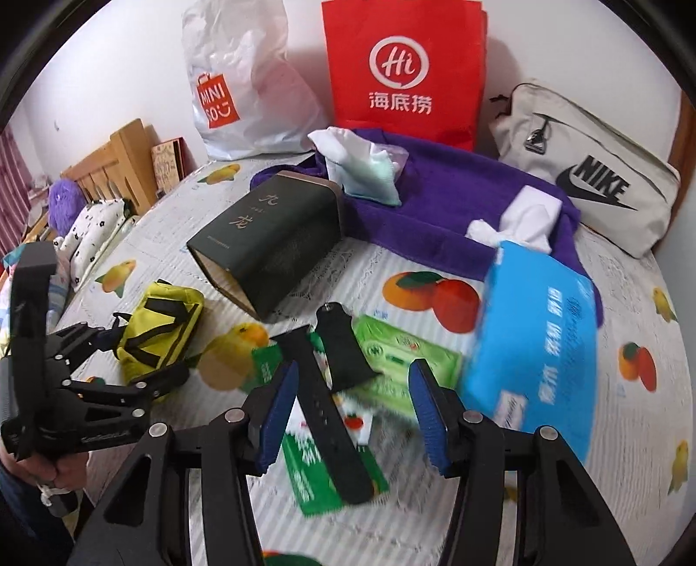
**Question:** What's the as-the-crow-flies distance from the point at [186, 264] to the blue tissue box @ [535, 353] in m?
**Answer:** Around 0.328 m.

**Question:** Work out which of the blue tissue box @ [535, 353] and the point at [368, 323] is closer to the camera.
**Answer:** The blue tissue box @ [535, 353].

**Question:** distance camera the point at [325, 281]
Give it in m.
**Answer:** Around 0.233 m.

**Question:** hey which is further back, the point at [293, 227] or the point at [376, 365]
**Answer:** The point at [293, 227].

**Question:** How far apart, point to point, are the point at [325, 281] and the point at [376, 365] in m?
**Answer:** Around 0.103 m.

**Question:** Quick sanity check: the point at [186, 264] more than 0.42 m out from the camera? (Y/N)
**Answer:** N.

